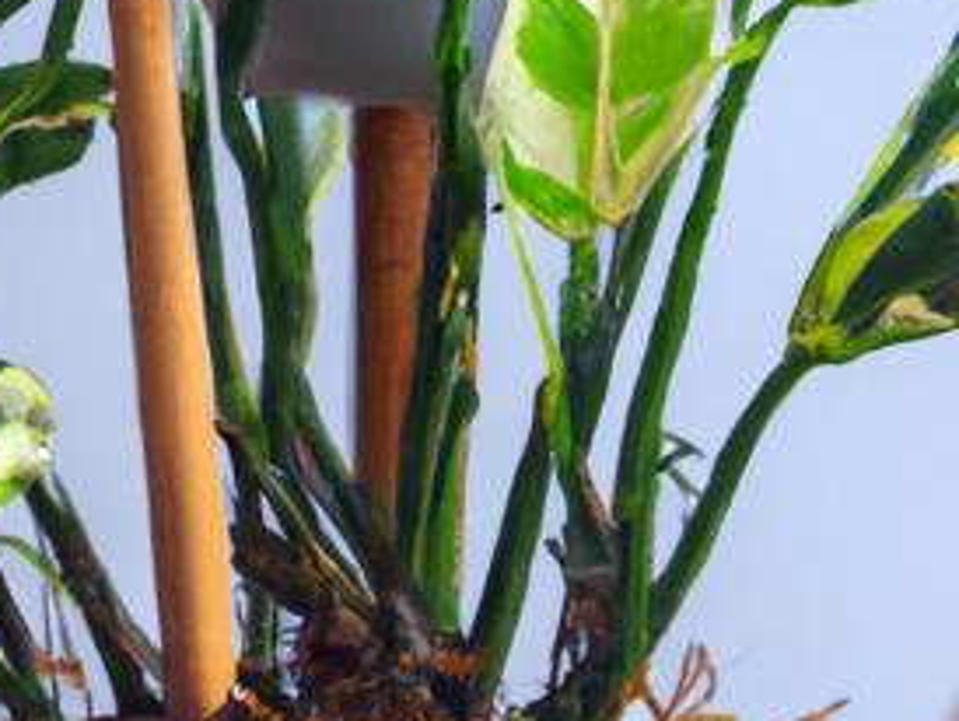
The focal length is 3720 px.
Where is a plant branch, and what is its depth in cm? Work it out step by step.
Position in the image: (659, 376)
Edge pixels: (596, 705), (771, 12)
Size in the image = sqrt((771 - 596)**2 + (705 - 12)**2) = 715 px
Real size ~ 10.5 cm
Distance = focal length * real size / size in the image = 3720 * 10.5 / 715 = 54.6 cm
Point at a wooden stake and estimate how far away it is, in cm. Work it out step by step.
Position in the image: (390, 278)
Edge pixels: (386, 526), (397, 106)
Size in the image = sqrt((397 - 386)**2 + (526 - 106)**2) = 420 px
Real size ~ 6.7 cm
Distance = focal length * real size / size in the image = 3720 * 6.7 / 420 = 59.3 cm
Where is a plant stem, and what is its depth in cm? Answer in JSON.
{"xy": [449, 253], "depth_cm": 55.7}
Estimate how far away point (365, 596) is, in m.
0.577
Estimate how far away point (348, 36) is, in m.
0.559
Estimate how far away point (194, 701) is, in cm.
56.1
